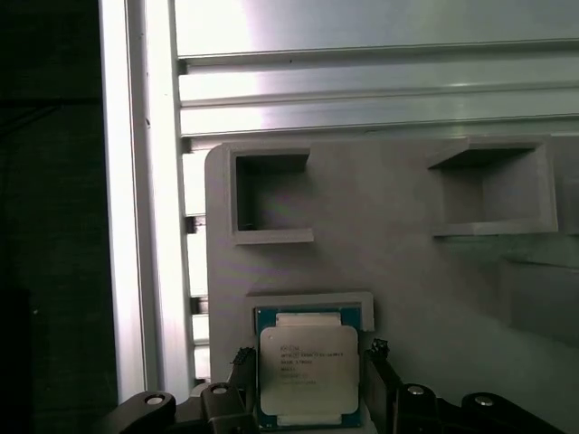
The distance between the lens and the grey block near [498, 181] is 0.162 meters.
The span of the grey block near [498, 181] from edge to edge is 0.047 meters.
